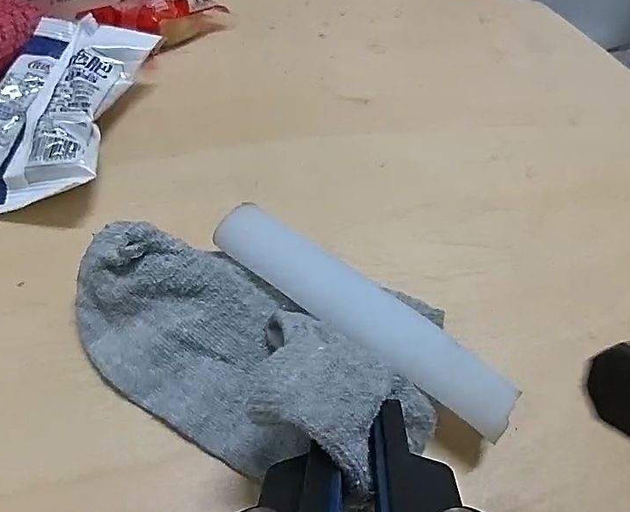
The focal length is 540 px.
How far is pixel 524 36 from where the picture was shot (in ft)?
1.291

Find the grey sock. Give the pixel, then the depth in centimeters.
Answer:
(213,343), 14.6 centimeters

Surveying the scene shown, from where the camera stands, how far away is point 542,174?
0.251 metres

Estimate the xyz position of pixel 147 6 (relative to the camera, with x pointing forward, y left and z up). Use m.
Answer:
(0.253, 0.090, 0.132)

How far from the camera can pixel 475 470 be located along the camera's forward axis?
142 mm

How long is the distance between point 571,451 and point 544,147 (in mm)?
177

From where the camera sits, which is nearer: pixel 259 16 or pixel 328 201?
pixel 328 201

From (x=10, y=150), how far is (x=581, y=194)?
263mm

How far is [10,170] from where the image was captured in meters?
0.183

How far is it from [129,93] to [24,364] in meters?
0.151

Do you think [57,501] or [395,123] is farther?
[395,123]

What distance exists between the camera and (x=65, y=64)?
21.4cm

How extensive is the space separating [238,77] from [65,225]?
5.05 inches

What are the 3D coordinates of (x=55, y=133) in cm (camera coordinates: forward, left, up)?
(19.0, 10.2, 4.8)

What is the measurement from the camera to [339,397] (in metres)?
0.105

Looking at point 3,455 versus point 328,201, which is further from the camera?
point 328,201

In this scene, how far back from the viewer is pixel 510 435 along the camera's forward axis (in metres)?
0.151

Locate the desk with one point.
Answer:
[440, 125]

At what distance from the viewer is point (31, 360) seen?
0.146 m
